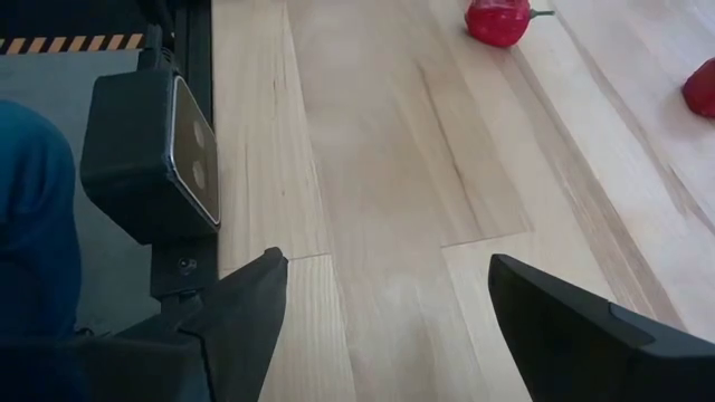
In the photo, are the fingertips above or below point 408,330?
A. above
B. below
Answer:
A
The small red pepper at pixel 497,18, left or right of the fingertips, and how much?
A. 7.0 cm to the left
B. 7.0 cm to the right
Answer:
B
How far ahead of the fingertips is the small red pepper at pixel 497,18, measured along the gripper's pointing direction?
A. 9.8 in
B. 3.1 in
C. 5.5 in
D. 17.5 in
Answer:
C
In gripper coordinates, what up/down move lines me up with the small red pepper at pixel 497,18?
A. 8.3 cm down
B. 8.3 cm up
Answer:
B
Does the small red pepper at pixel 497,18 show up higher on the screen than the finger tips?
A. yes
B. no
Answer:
A
